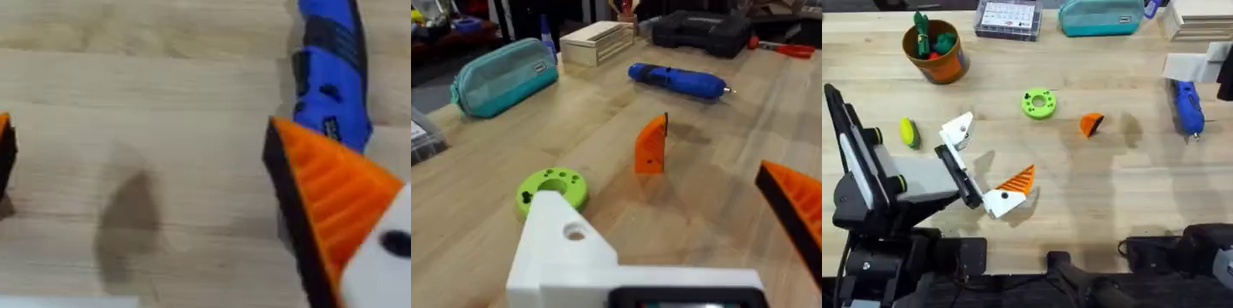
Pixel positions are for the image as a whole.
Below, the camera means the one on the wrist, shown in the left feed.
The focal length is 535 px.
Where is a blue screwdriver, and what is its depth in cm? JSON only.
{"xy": [331, 67], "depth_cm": 39.3}
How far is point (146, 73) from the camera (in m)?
0.44
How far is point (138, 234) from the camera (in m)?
0.40
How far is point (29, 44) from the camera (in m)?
0.45
